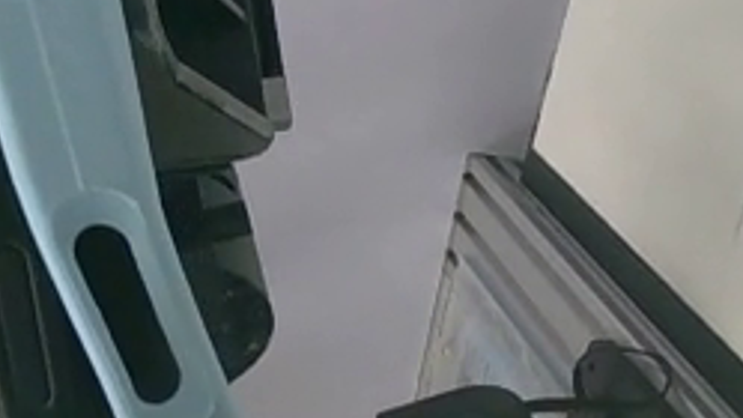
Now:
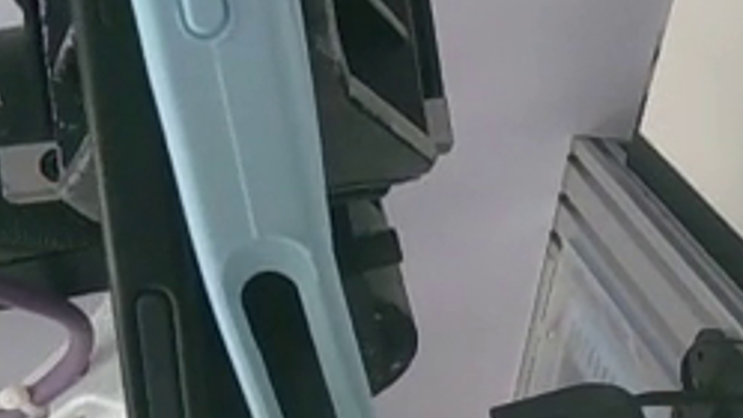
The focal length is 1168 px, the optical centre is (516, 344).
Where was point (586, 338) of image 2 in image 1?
[481, 354]
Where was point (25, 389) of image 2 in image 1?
out of view
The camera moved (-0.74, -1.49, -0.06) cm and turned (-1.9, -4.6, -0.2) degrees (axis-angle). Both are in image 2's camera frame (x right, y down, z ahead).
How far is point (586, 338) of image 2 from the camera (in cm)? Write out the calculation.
Match in image 1: (481, 354)
Lens distortion: small
Corrected for the turn = (481, 354) rotated by (1.9, 4.6, 0.2) degrees = (575, 315)
Parallax in y = 315 - 338 = -23 px
Pixels from centre = 315 - 344 = -29 px
Depth = (focal length × move down - pixels from centre × move ahead) / parallax = (1168 × (-1.49) - (-29) × (-0.06)) / (-23) = (-1740.32 - 1.74) / (-23) = -1742.06 / (-23) = 75.7 cm
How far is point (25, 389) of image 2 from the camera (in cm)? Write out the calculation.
Match in image 1: out of view, so can't triangulate
Depth by eye ≈ 37.3 cm
